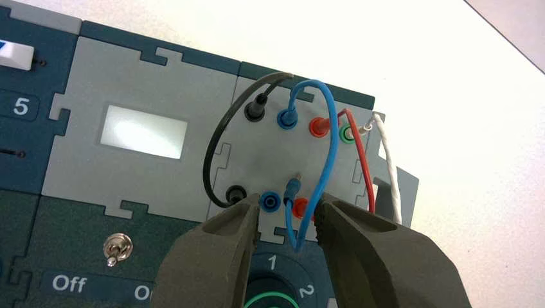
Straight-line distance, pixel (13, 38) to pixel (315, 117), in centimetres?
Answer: Close to 19 centimetres.
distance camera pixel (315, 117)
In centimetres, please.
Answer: 19 centimetres or so.
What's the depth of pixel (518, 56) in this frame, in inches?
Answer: It's roughly 13 inches from the lens.
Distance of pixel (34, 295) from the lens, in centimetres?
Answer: Depth: 16 centimetres.
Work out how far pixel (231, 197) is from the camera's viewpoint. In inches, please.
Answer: Around 7 inches.
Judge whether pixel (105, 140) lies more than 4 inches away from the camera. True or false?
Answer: true
